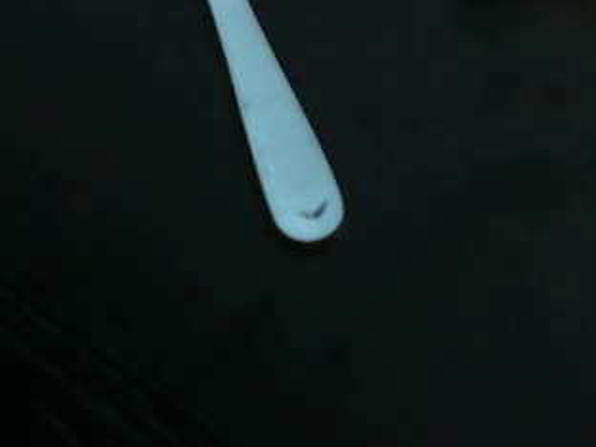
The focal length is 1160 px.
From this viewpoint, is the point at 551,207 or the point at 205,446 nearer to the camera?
the point at 205,446

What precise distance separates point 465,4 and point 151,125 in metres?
0.12

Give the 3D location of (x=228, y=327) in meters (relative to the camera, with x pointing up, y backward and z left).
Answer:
(-0.030, -0.338, 0.020)

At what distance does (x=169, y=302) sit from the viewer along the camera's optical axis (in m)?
0.34

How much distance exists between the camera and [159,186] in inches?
13.89

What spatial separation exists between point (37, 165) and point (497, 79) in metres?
0.15

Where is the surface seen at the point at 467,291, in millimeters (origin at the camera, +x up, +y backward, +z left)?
(-21, -354, -51)

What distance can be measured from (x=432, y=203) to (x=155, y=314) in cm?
9.4

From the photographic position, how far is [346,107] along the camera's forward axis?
0.37 meters

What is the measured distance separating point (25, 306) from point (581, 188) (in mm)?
178

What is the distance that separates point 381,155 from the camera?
0.37m

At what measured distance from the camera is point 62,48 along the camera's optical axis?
0.37 metres

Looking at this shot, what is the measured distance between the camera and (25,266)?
33.6 centimetres

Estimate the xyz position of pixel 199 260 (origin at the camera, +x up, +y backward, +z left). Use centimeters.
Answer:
(-1.1, -34.5, 2.9)

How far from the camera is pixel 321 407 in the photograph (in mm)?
333

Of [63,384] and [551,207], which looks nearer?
[63,384]

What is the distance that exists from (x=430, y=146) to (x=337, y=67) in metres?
0.04

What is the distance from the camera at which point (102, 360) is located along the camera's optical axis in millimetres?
329

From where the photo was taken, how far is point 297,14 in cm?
38.6

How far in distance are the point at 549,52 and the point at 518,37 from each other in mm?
11
